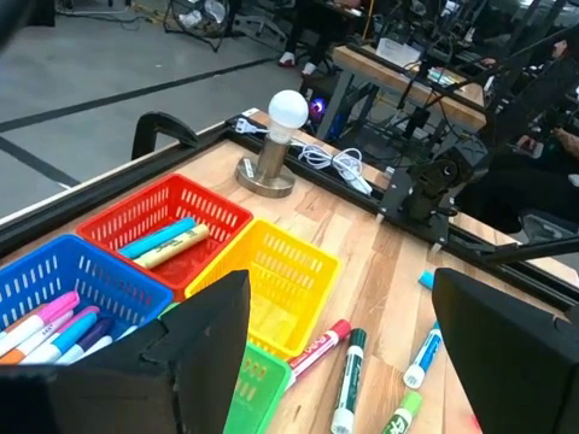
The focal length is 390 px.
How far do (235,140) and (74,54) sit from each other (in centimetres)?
295.3

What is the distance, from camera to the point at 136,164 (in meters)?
0.54

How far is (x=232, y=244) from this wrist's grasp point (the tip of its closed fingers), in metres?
0.31

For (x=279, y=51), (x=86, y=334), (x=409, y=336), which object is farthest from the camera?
(x=279, y=51)

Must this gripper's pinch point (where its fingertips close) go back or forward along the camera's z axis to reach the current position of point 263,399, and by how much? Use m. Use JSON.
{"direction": "forward", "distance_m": 0.208}

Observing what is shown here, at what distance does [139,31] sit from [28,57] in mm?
1395

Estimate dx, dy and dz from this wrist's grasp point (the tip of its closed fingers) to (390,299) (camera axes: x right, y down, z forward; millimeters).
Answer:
(117, 88, 397)

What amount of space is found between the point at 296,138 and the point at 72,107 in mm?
2116

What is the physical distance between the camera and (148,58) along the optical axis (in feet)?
11.23

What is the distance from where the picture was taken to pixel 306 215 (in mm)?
602

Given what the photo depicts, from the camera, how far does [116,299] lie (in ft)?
1.15

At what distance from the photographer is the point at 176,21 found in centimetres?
424.0

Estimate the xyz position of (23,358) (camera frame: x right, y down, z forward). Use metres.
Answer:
(-0.197, 0.105, 0.297)

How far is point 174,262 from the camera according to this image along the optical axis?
443mm

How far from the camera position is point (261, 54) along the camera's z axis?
468.6 cm

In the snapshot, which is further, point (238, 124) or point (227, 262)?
point (238, 124)

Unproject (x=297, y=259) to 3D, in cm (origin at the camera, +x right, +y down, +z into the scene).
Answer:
(1.0, 5.0, 45.7)

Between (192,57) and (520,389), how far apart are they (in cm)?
415.7

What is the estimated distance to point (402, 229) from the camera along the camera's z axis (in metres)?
0.66

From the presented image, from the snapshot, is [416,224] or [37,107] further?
[37,107]

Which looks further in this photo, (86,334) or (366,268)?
(366,268)

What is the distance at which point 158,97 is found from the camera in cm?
287.2

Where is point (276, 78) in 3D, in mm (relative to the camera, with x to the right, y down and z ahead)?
(-128, -1446, 4114)

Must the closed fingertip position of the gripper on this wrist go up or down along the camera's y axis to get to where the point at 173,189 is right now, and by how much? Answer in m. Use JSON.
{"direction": "up", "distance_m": 0.053}

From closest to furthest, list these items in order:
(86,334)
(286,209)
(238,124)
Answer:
(86,334) < (286,209) < (238,124)

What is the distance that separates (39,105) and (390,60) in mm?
1959

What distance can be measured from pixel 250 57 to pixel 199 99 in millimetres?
1629
